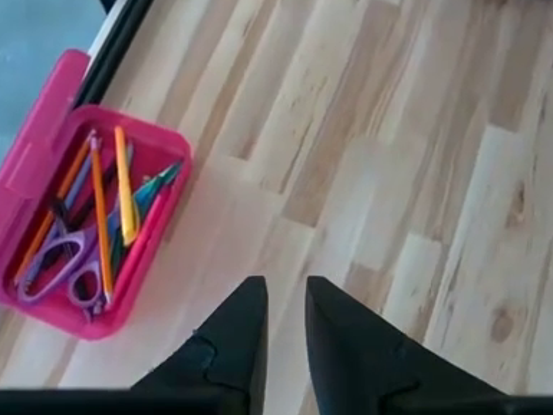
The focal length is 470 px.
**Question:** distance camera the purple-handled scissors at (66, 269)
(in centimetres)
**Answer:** Its depth is about 43.8 cm.

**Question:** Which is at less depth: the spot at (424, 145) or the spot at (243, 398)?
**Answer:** It's the spot at (243, 398).

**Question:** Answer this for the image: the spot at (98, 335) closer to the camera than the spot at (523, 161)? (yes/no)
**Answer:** Yes

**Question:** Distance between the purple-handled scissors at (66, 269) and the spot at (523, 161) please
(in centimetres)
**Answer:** Roughly 47.9 cm.

